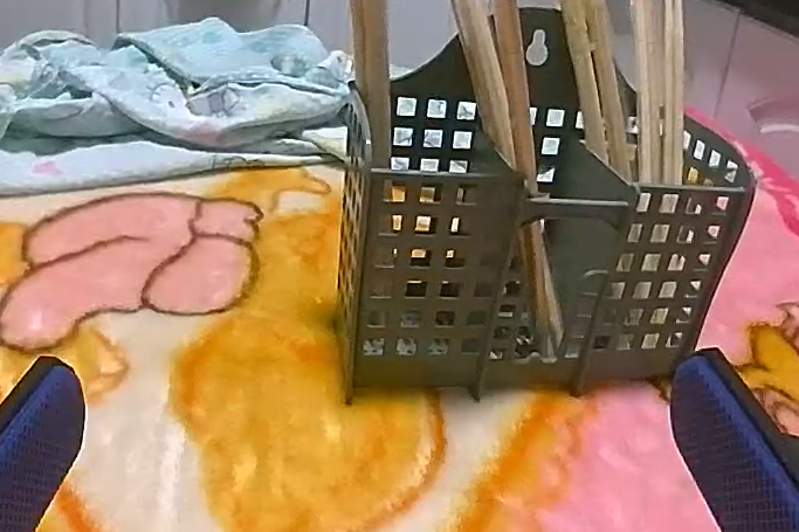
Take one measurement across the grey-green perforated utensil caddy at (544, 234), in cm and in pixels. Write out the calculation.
Physical size ~ 17.6 cm
Edge pixels: (539, 9), (548, 386)
Size in the image = sqrt((548 - 539)**2 + (386 - 9)**2) = 377 px
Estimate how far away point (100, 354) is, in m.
0.307
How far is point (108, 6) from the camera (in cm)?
143.5
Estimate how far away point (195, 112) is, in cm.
55.8
